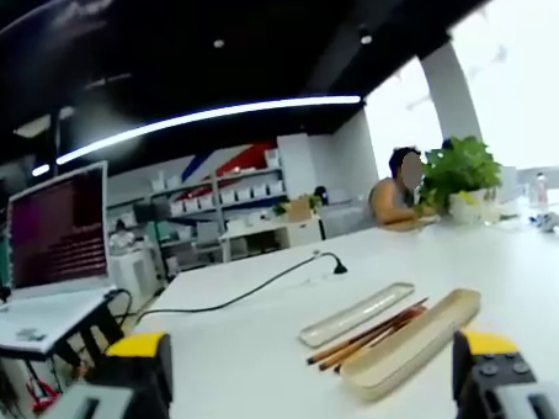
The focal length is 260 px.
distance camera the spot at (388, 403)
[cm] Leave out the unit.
17

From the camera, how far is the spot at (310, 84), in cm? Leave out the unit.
358

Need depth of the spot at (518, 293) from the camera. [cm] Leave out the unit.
25

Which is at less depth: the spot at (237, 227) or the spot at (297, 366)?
spot at (297, 366)

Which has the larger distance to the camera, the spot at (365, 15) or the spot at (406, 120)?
spot at (406, 120)

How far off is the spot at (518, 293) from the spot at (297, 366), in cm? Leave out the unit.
35

